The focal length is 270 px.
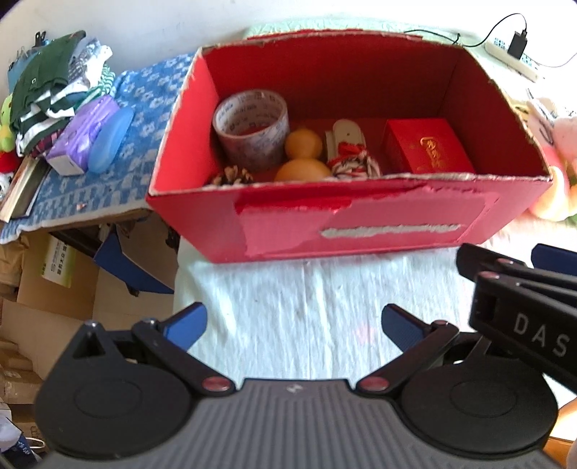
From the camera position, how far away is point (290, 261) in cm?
26.5

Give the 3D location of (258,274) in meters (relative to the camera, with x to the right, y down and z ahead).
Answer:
(-0.036, 0.033, 0.264)

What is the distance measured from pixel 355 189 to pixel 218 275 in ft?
0.581

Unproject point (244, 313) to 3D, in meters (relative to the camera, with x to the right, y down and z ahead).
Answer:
(-0.049, 0.071, 0.252)

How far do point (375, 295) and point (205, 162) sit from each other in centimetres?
21.2

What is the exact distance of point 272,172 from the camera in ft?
0.977

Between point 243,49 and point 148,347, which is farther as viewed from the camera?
point 243,49

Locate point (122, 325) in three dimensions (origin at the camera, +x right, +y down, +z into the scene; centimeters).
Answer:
(-86.5, 42.4, 109.2)

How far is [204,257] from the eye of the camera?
0.276m

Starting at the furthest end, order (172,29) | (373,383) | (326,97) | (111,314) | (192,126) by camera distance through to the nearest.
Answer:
(111,314) → (172,29) → (326,97) → (192,126) → (373,383)

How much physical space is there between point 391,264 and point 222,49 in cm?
28.5

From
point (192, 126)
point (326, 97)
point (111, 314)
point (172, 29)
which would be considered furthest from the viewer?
point (111, 314)

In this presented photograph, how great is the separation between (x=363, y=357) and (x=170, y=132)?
25.2 centimetres

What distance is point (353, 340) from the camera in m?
0.233

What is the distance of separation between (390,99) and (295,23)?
0.396 m

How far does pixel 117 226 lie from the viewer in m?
0.689

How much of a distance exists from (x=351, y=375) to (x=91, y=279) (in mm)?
1487

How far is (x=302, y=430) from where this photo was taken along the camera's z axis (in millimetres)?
45

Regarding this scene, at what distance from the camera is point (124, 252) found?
725mm

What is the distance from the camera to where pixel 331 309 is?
0.245 metres

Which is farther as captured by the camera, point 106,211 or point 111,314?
point 111,314

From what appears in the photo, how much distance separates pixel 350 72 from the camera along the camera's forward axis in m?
0.257
